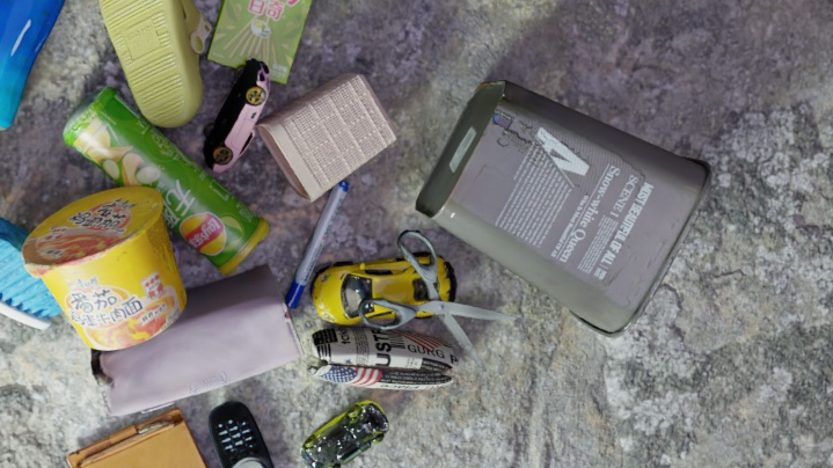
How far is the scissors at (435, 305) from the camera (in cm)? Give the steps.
Edges: (368, 298), (481, 363)
Actual size parallel to the image plane ≈ 13.7 cm
Size in the image = √((481 - 368)² + (363 - 298)²) = 130 px
Focal length ≈ 1060 px
Distance from the camera = focal length · actual size / size in the image = 1060 · 13.7 / 130 = 111.7 cm
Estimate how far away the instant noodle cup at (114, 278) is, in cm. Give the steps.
Edges: (85, 196), (122, 349)
Actual size parallel to the image plane ≈ 14.9 cm
Size in the image = √((122 - 85)² + (349 - 196)²) = 157 px
Distance from the camera = focal length · actual size / size in the image = 1060 · 14.9 / 157 = 100.6 cm
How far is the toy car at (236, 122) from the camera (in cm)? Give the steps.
Edges: (266, 64), (210, 169)
Actual size parallel to the image plane ≈ 11.8 cm
Size in the image = √((266 - 210)² + (169 - 64)²) = 119 px
Distance from the camera = focal length · actual size / size in the image = 1060 · 11.8 / 119 = 105.1 cm
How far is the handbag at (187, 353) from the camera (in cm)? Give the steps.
Edges: (94, 376), (288, 311)
Actual size parallel to the image plane ≈ 20.4 cm
Size in the image = √((288 - 94)² + (376 - 311)²) = 205 px
Distance from the camera = focal length · actual size / size in the image = 1060 · 20.4 / 205 = 105.5 cm
